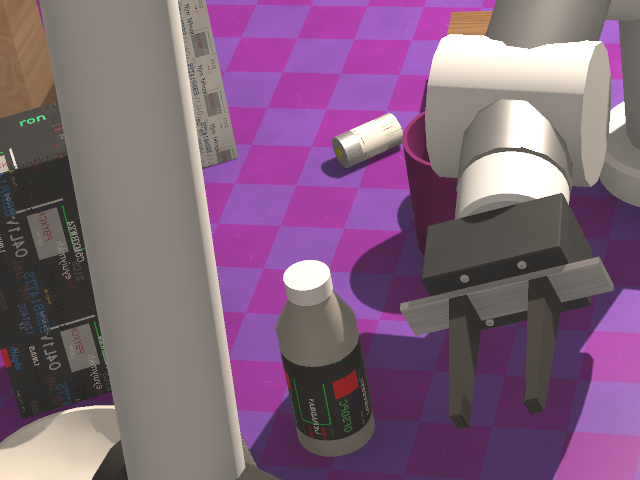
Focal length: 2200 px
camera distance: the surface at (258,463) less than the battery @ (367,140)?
yes
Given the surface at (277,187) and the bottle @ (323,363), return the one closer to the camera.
the bottle @ (323,363)
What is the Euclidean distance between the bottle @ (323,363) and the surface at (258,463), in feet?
0.3 ft
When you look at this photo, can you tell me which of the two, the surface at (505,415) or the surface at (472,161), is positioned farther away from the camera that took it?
the surface at (505,415)
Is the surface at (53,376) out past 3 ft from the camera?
yes
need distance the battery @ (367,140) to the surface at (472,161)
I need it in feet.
1.4 ft
